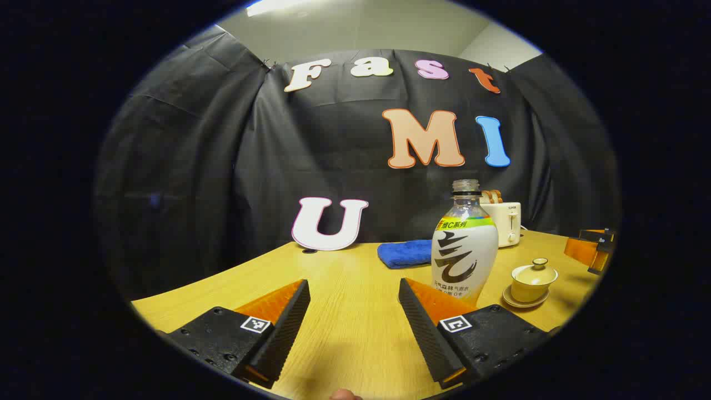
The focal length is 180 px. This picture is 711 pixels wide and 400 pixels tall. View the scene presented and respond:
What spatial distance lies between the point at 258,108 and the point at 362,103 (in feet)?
1.811

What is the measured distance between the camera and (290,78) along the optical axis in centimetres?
71.6

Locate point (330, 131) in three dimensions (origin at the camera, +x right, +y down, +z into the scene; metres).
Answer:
(-0.105, -0.351, 0.710)

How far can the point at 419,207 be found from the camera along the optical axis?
689mm

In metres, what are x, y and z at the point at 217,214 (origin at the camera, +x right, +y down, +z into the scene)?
(-0.611, 0.058, 0.619)

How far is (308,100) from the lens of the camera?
2.357 ft

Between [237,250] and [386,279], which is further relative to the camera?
[237,250]

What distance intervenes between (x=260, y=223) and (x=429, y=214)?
0.725 meters

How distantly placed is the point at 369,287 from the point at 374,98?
83.1 cm

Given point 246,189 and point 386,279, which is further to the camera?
point 246,189

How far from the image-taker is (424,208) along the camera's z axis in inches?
27.05

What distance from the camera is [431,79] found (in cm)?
66.8

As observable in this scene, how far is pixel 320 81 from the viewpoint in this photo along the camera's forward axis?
2.352 feet

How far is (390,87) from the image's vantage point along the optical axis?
685 mm

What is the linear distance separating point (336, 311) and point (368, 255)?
30.7 cm

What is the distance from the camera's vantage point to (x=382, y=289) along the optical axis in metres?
0.283

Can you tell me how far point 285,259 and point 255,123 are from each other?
2.466ft

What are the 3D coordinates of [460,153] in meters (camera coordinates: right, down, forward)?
(0.469, -0.249, 0.660)

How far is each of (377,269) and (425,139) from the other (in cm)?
61.4

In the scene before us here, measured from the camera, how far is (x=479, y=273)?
13.4 cm

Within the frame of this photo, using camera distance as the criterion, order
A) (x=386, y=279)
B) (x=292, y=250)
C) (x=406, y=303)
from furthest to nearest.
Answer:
(x=292, y=250)
(x=386, y=279)
(x=406, y=303)

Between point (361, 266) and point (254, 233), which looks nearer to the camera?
point (361, 266)

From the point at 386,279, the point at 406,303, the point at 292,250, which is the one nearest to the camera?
the point at 406,303
